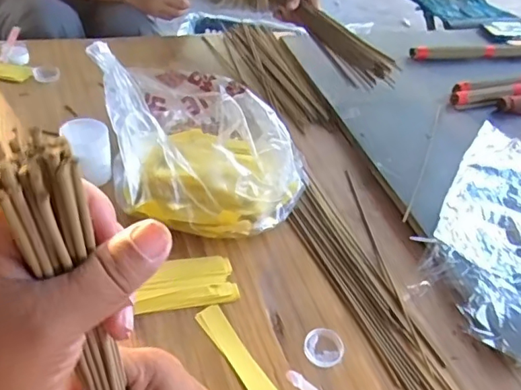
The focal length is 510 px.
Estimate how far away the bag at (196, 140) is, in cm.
59.9
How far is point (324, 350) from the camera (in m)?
0.483
